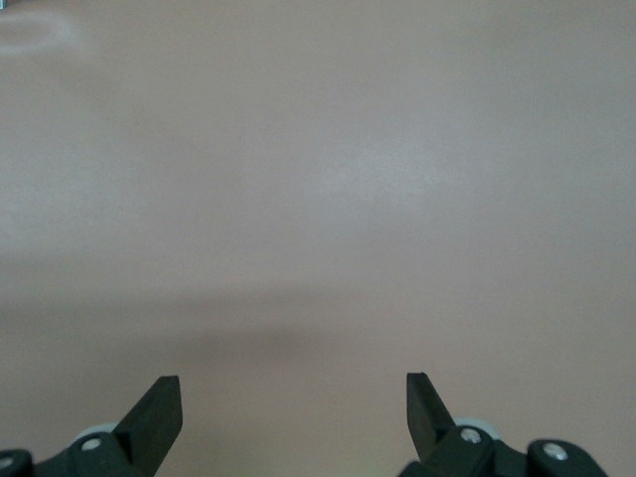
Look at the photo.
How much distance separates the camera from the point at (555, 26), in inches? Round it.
Somewhere near 25 inches.
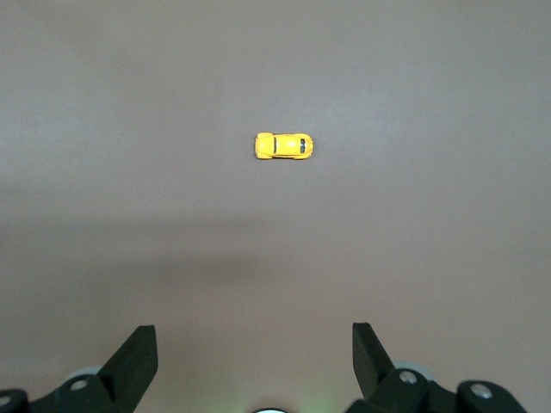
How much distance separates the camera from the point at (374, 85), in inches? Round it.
Somewhere near 24 inches.
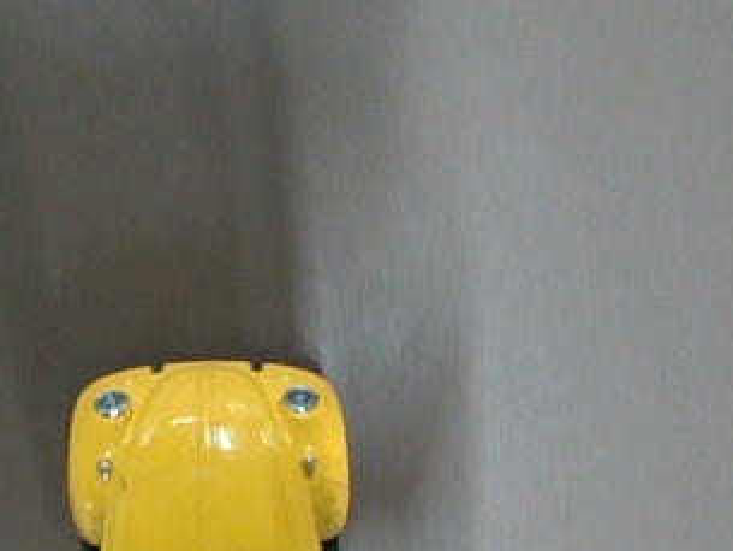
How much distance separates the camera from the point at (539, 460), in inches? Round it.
Somewhere near 7 inches.
